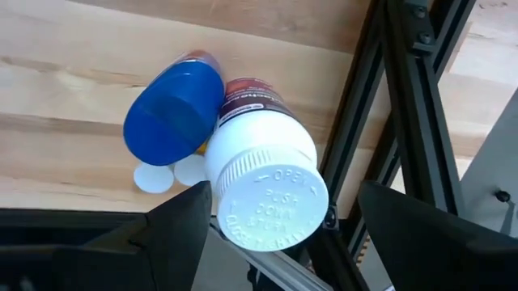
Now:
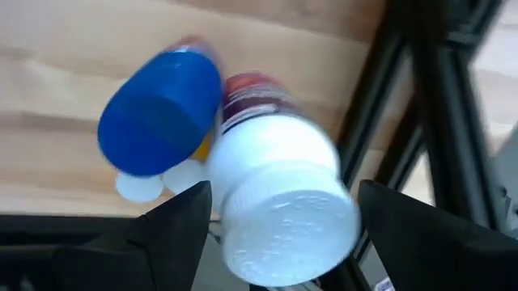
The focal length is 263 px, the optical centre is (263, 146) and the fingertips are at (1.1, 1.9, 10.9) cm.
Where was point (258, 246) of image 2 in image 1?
[246, 213]
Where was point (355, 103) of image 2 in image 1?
[343, 105]
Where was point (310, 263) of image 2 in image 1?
[290, 230]
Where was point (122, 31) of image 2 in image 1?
[136, 45]
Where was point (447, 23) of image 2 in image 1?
[410, 35]
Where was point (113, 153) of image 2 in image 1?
[136, 146]
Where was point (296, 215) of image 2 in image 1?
[276, 186]
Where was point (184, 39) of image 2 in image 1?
[191, 51]
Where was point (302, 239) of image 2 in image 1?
[282, 207]
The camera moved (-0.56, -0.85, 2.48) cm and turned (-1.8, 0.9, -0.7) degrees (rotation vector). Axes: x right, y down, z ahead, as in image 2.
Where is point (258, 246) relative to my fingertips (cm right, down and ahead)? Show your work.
In image 1: (246, 213)
Lens distortion: small
With the camera's turn undone = (246, 213) rotated by (1.8, -0.9, 0.7) degrees = (241, 204)
Parallax in y = 204 - 246 = -42 px
Pixels from centre = 204 - 146 = 58 px
Depth = (focal length * move down - pixels from centre * move ahead) / parallax = (263 * (-0.85) - 58 * 2.48) / (-42) = (-223.55 - 143.84) / (-42) = -367.39 / (-42) = 8.7 cm
Right of the camera = (x - centre x) * depth / focal length = (258 - 263) * 8.7 / 263 = -0.2 cm
Down from the camera = (y - centre y) * depth / focal length = (246 - 146) * 8.7 / 263 = 3.3 cm
From the fingertips = (right, down, depth) - fingertips = (-0.2, 3.3, 8.7) - (1.1, 1.9, 10.9) = (-1.3, 1.4, -2.2) cm
Would the fingertips close on that exact spot? maybe
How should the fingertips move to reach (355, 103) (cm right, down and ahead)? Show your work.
In image 1: (343, 105)
Lens distortion: small
With the camera's turn undone = (343, 105) rotated by (1.8, -0.9, 0.7) degrees = (339, 98)
Parallax in x = 339 - 355 = -16 px
Pixels from centre = 339 - 263 = 76 px
Depth = (focal length * move right - pixels from centre * move ahead) / parallax = (263 * (-0.56) - 76 * 2.48) / (-16) = (-147.28 - 188.48) / (-16) = -335.76 / (-16) = 21.0 cm
Right of the camera = (x - centre x) * depth / focal length = (355 - 263) * 21.0 / 263 = 7.3 cm
Down from the camera = (y - centre y) * depth / focal length = (103 - 146) * 21.0 / 263 = -3.4 cm
From the fingertips = (right, down, depth) - fingertips = (7.3, -3.4, 21.0) - (1.1, 1.9, 10.9) = (6.2, -5.3, 10.1) cm
Would the fingertips close on that exact spot? no
